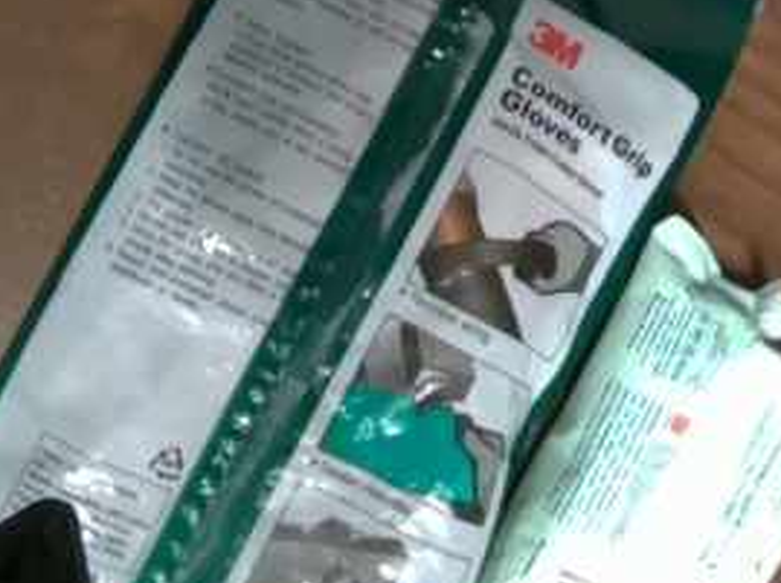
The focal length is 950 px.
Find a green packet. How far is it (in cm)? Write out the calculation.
Pixel: (326, 303)
Endpoints: (109, 169), (546, 411)
Apparent size = √((546 − 109)² + (411 − 169)²) = 500 px
Real size ≈ 13.0 cm
Distance = focal length × real size ÷ apparent size = 950 × 13.0 ÷ 500 = 24.7 cm
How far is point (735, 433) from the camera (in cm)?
25.7
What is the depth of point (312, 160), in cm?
23.8
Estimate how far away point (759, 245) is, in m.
0.287
